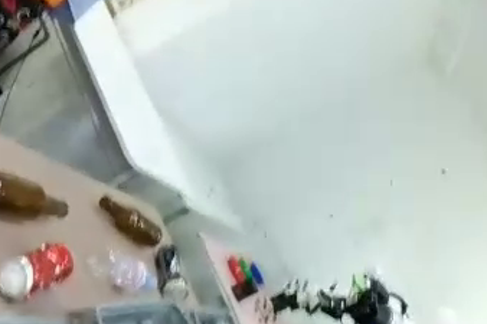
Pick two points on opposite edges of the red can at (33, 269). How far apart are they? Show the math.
Actual size ≈ 5.0 cm
Opposite edges: (26, 253), (42, 290)
Size in the image = √((42 - 26)² + (290 - 253)²) = 40 px
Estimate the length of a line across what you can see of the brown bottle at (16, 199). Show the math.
Actual size ≈ 4.9 cm
Opposite edges: (11, 215), (23, 179)
Size in the image = √((23 - 11)² + (215 - 179)²) = 38 px
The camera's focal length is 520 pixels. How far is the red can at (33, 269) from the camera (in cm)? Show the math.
Depth = focal length · actual size / size in the image = 520 · 5.0 / 40 = 65.0 cm
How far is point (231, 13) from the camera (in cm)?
220.2
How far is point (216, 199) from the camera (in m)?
2.816
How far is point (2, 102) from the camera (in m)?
2.337
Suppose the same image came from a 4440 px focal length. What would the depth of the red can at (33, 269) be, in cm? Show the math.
Depth = focal length · actual size / size in the image = 4440 · 5.0 / 40 = 555.0 cm
